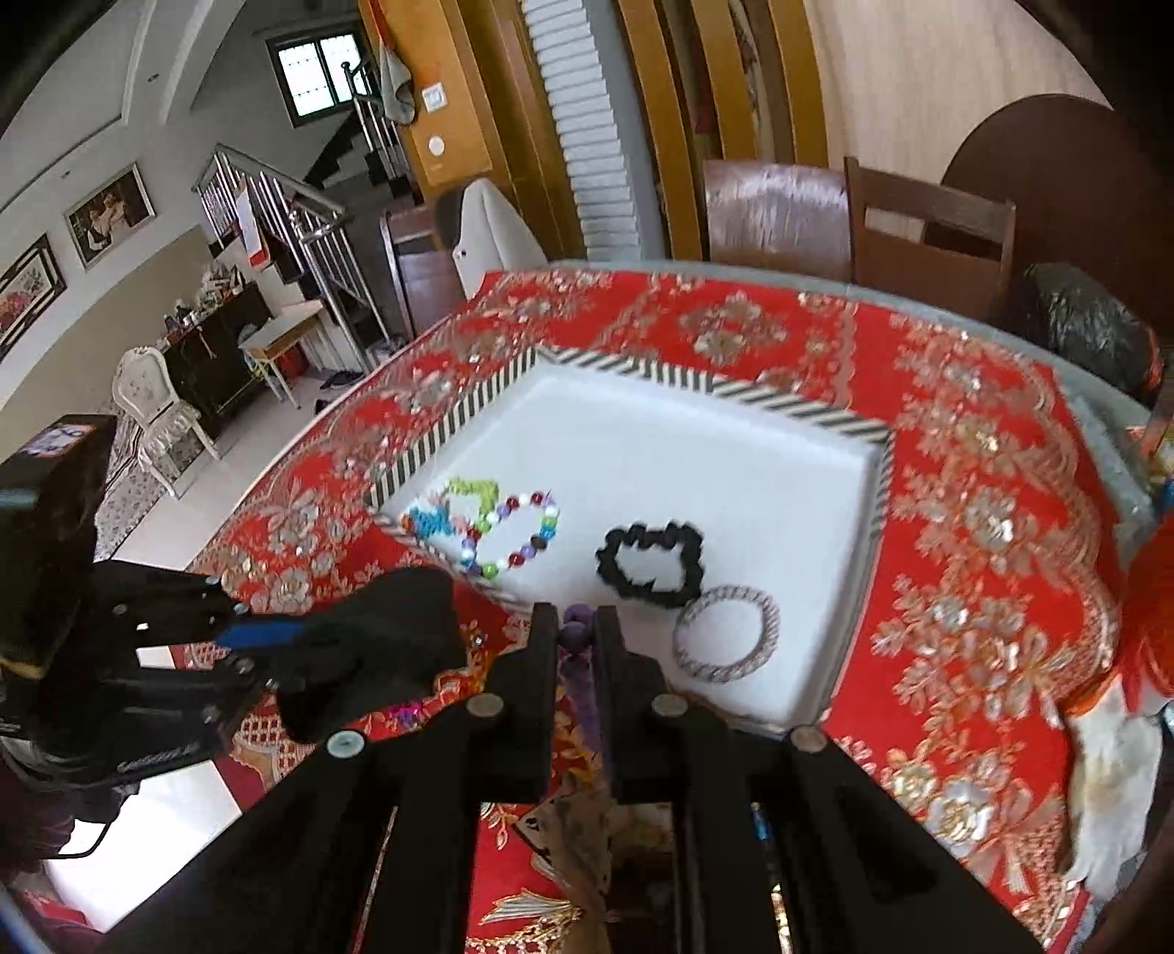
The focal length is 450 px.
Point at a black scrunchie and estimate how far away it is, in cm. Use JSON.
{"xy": [637, 534], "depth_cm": 27.9}
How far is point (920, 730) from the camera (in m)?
0.159
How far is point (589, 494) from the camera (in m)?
0.323
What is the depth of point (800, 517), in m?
0.267
